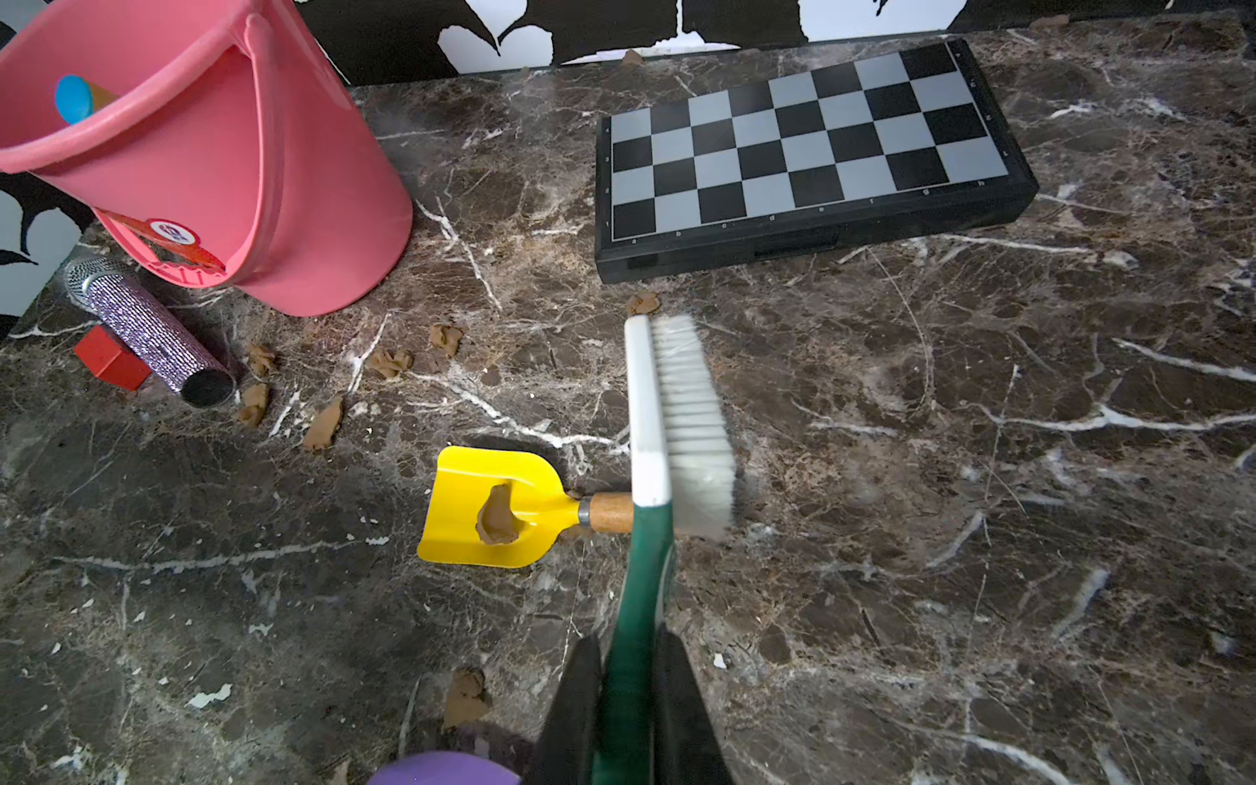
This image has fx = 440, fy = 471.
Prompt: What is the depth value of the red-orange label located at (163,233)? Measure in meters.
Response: The red-orange label located at (163,233) sits about 0.286 m away.

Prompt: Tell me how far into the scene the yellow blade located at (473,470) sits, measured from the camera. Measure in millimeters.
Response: Close to 290 mm.

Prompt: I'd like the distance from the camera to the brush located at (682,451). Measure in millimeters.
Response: 119 mm or so.

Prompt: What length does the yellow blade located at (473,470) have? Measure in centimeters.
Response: Probably 9.9 cm.

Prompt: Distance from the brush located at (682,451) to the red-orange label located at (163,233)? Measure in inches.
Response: My estimate is 14.7 in.

